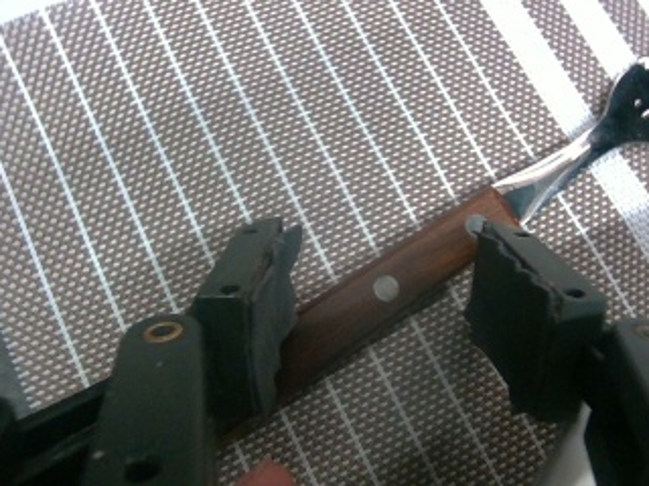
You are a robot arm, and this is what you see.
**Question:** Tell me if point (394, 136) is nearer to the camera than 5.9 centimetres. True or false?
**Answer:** false

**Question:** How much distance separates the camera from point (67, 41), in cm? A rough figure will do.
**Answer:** about 12 centimetres

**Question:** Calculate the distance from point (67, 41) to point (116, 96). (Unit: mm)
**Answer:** about 21 millimetres

